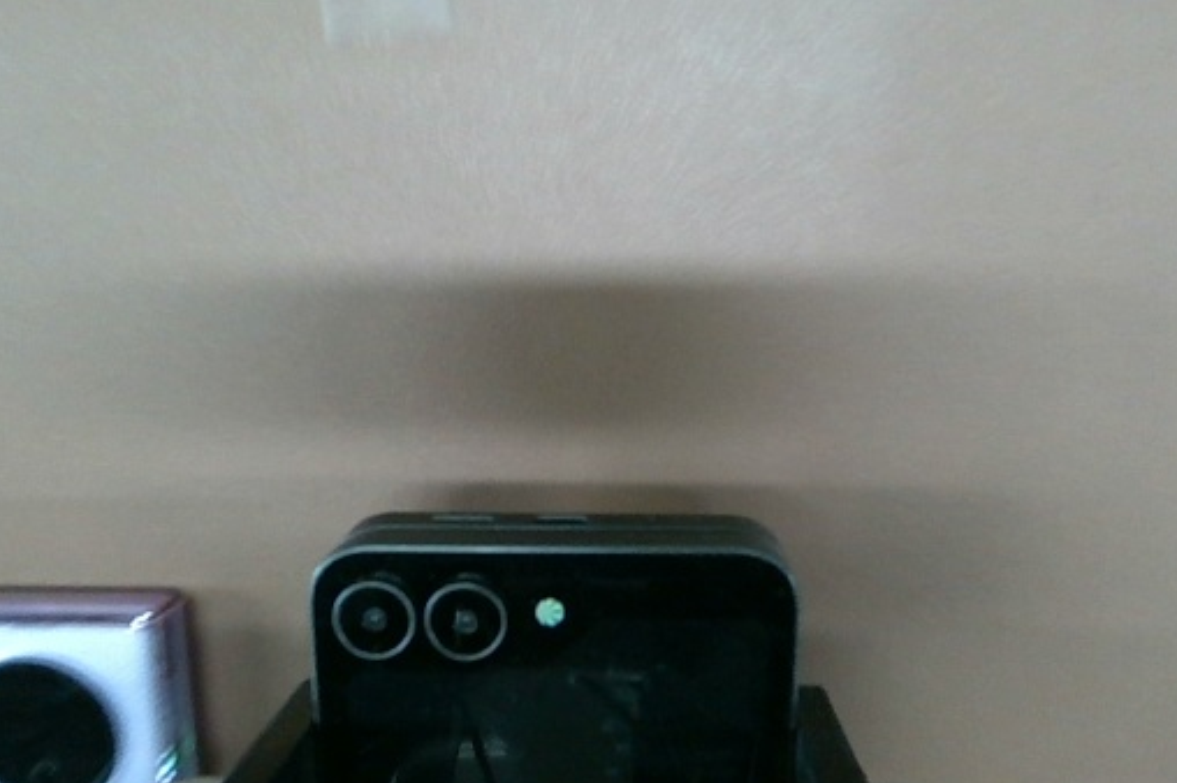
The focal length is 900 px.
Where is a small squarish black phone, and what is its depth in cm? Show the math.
Location: (557, 693)
Opposite edges: (318, 719), (793, 719)
Size in pixels = 793 − 318 = 475 px
Physical size ≈ 7.3 cm
Depth = focal length × physical size / size in pixels = 900 × 7.3 / 475 = 13.8 cm
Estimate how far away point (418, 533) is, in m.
0.138
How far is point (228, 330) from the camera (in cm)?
17.2
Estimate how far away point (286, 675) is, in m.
0.185
